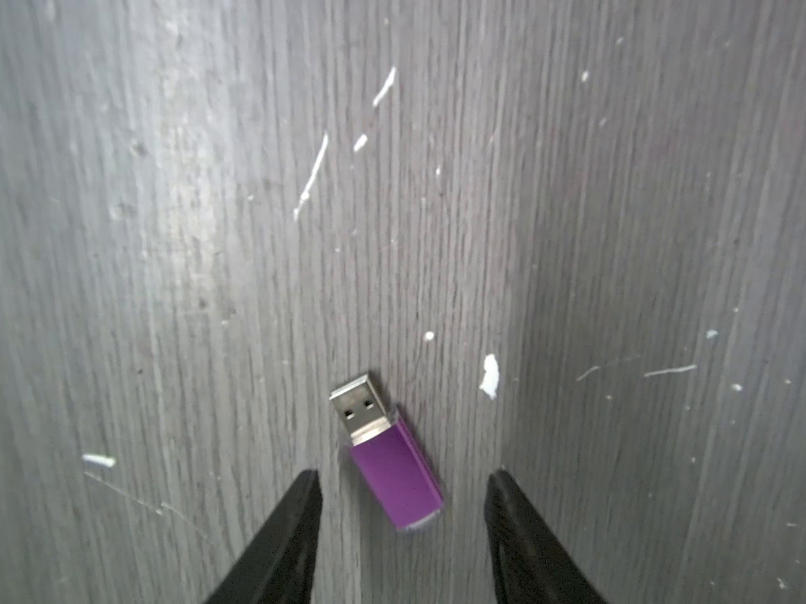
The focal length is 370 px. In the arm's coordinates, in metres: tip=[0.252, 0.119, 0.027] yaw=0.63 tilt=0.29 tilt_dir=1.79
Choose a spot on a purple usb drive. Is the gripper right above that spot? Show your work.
Purple usb drive: at (387, 456)
Going straight down, the gripper lands at: (408, 459)
Gap right in the picture: about -0.007 m
Gap up in the picture: about 0.001 m
Picture right, in the arm's axes = (cos(yaw), sin(yaw)) = (cos(0.63), sin(0.63)) = (0.808, 0.589)
Picture up, in the arm's axes = (-sin(yaw), cos(yaw)) = (-0.589, 0.808)
Move = gap right * picture right + gap up * picture up = -0.007 * (0.808, 0.589) + 0.001 * (-0.589, 0.808) = (-0.006, -0.003) m
Goal = tip + move = (0.252, 0.119) + (-0.006, -0.003) = (0.246, 0.116) m
Length of the move = sqrt((-0.006)^2 + (-0.003)^2) = 0.007 m
Lined up (within 0.02 m)? 0.007 < 0.02, so yes
